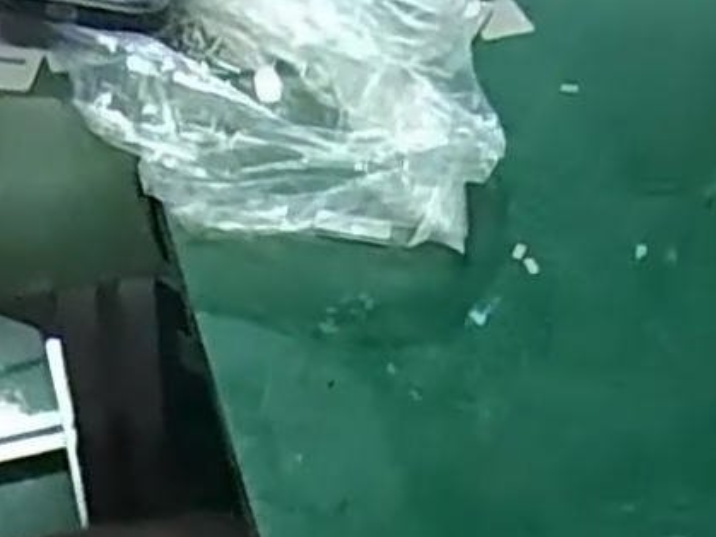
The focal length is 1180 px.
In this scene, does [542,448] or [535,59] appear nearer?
[542,448]

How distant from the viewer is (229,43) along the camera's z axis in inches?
17.21

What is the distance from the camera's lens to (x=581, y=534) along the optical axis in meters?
0.327

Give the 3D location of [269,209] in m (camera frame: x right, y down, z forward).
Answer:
(-0.028, -0.019, 0.371)

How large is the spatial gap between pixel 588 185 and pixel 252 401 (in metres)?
0.146

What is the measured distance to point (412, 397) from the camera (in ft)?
1.149

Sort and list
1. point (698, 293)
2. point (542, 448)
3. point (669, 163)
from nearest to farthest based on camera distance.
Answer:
point (542, 448)
point (698, 293)
point (669, 163)

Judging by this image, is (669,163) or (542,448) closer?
(542,448)

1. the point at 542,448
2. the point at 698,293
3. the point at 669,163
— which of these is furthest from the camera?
the point at 669,163

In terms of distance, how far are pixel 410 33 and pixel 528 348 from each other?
11.9 cm

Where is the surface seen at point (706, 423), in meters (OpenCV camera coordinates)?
(0.098, 0.044, 0.351)

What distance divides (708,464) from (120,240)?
0.619ft

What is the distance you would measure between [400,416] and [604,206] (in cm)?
11.3

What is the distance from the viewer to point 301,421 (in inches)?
13.33

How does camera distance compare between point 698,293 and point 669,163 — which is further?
point 669,163

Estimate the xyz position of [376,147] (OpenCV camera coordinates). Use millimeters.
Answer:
(5, -38, 373)

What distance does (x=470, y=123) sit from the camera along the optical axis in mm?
399

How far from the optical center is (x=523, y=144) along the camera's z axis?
16.49 inches

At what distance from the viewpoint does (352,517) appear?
0.323 meters

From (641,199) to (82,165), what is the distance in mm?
188

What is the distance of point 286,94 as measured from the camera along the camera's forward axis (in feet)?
1.405

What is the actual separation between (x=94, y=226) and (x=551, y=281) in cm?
14.9

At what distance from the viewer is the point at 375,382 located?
1.159 feet
